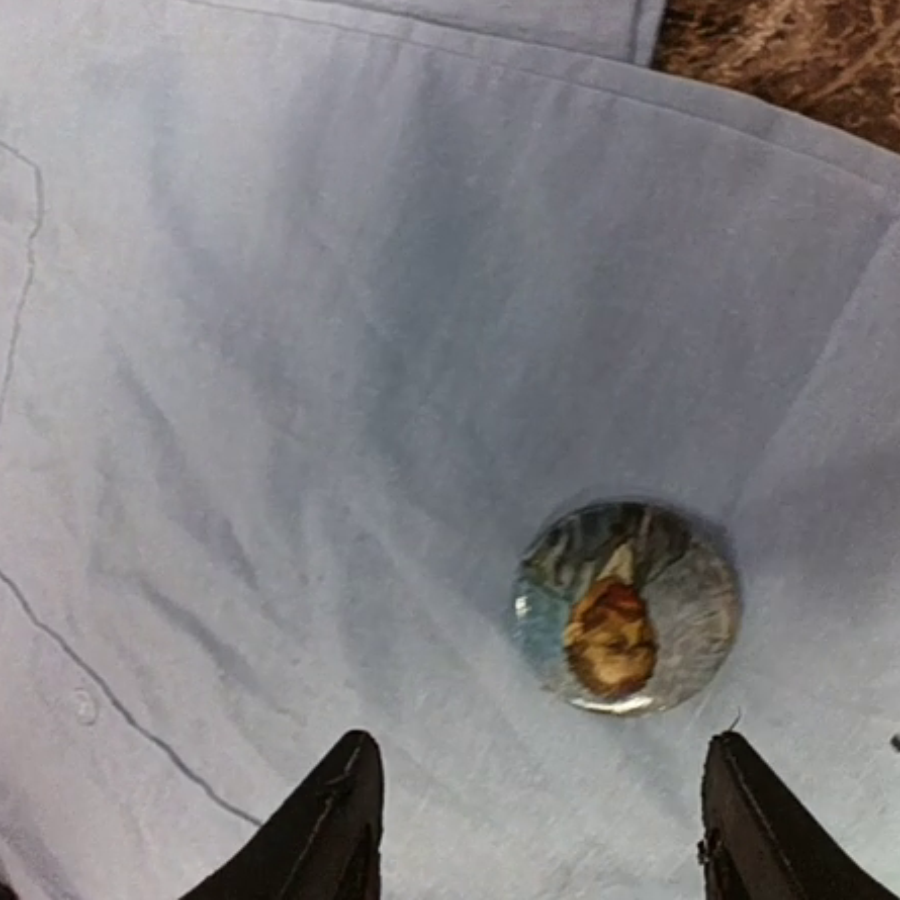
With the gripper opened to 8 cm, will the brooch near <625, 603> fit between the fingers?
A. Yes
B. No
A
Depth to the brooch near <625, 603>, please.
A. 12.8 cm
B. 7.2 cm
A
